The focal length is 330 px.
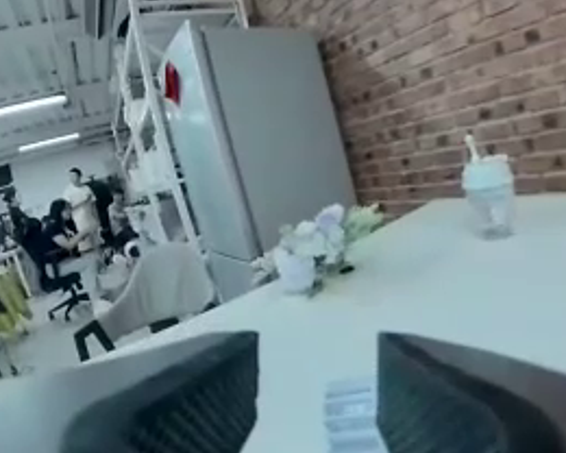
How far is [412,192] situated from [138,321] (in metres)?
1.15

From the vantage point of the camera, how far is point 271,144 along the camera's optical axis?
1.15 m

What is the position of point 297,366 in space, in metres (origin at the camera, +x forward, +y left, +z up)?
(0.411, -0.016, -0.178)

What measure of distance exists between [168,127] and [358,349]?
4.576 feet

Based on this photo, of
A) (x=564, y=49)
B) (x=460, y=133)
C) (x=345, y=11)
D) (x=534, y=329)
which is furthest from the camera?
(x=345, y=11)

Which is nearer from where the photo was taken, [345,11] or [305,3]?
[345,11]

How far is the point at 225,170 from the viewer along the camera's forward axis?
106.9 centimetres

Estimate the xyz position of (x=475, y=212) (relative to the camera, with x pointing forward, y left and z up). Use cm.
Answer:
(56.7, -36.6, 1.8)

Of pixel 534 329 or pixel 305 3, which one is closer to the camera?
pixel 534 329

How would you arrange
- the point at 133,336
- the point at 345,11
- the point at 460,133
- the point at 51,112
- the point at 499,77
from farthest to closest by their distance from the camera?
1. the point at 51,112
2. the point at 133,336
3. the point at 345,11
4. the point at 460,133
5. the point at 499,77

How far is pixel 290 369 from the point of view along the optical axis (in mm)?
408

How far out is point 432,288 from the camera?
0.48 meters

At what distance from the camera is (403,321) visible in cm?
43.1

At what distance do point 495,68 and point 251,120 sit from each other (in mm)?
805

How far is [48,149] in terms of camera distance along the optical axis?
4.30 metres

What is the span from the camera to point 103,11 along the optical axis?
7.604ft

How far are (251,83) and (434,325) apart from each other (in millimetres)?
991

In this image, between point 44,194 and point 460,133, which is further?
point 44,194

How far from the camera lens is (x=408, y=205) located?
4.041 feet

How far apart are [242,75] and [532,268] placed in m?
1.03

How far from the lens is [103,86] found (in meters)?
4.51

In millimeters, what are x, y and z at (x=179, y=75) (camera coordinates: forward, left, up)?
(1123, 396, 549)

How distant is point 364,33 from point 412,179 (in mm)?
598
